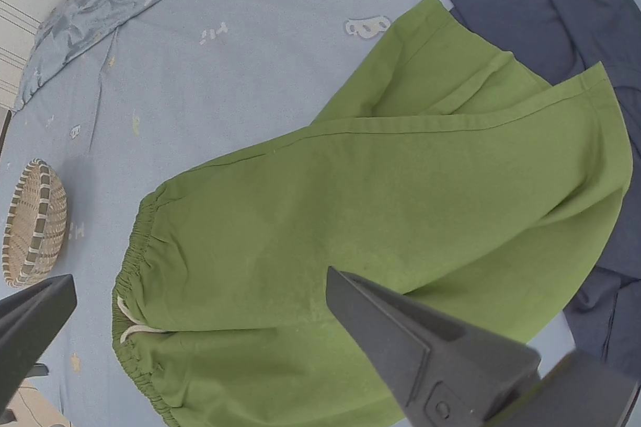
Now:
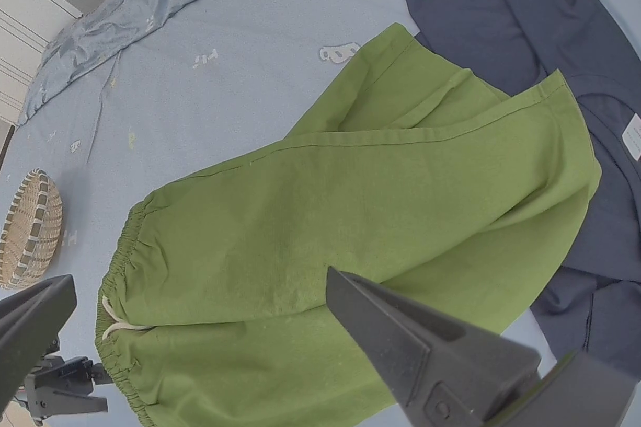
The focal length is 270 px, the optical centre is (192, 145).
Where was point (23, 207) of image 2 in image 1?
[25, 198]
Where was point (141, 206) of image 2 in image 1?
[152, 198]
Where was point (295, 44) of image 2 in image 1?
[315, 17]
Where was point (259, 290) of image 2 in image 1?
[293, 296]
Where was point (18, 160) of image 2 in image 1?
[17, 148]
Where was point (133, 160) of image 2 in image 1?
[140, 147]
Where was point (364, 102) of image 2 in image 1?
[398, 83]
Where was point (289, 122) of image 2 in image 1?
[314, 104]
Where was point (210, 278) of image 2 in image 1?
[239, 284]
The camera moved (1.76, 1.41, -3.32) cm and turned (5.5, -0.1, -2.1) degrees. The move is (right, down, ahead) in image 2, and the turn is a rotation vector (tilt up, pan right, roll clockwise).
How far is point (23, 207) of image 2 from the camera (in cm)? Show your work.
Same point in image 1: (25, 198)
Lens distortion: too large to triangulate
Depth ≈ 62.8 cm
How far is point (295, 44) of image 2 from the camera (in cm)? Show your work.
Same point in image 1: (315, 17)
Lens distortion: too large to triangulate
Depth ≈ 34.7 cm
